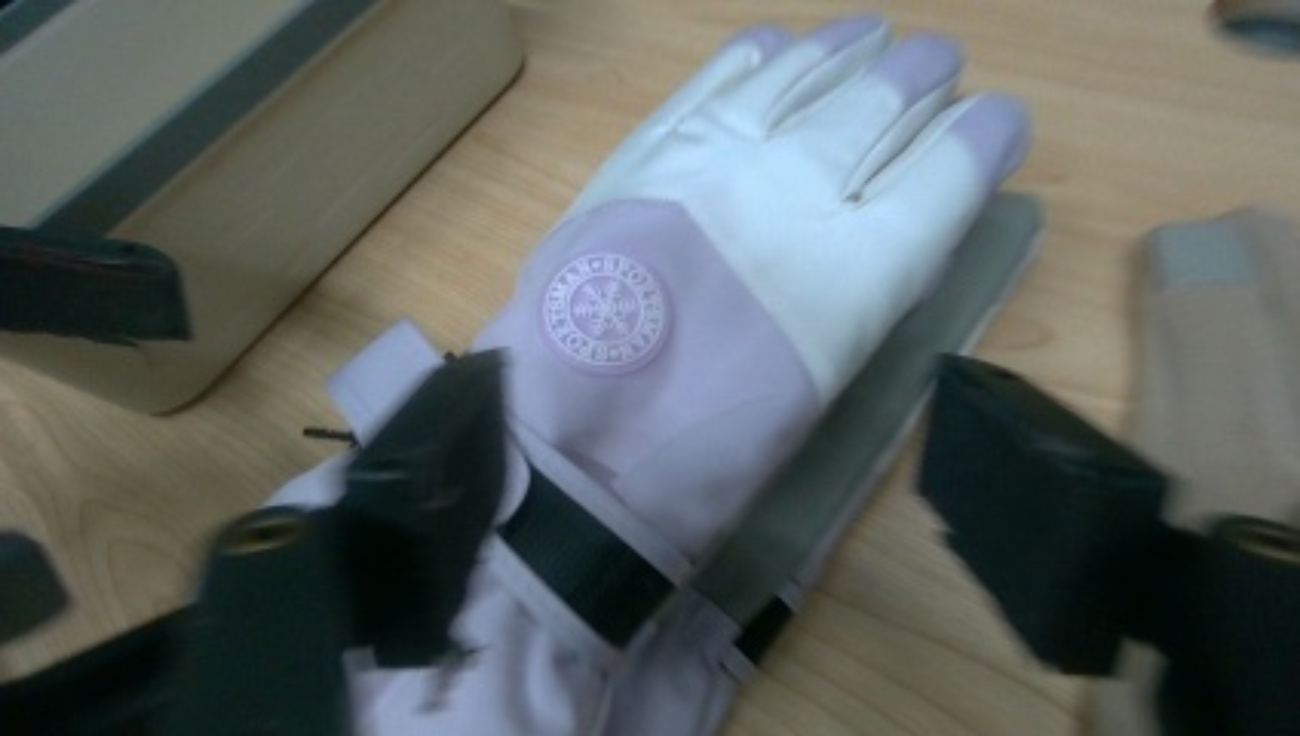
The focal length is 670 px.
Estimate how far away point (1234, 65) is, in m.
0.234
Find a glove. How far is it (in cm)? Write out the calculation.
Pixel: (746, 246)
Opposite edges: (519, 283), (772, 471)
Size in pixels = sqrt((772 - 519)^2 + (471 - 283)^2) = 315 px
True size ≈ 7.4 cm
Depth = focal length * true size / size in pixels = 670 * 7.4 / 315 = 15.7 cm
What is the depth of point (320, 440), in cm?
24.7
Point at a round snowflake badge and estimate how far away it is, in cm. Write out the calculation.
Pixel: (602, 305)
Opposite edges: (544, 311), (666, 311)
Size in pixels = 666 - 544 = 122 px
True size ≈ 2.8 cm
Depth = focal length * true size / size in pixels = 670 * 2.8 / 122 = 15.4 cm
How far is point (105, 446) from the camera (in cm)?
27.1
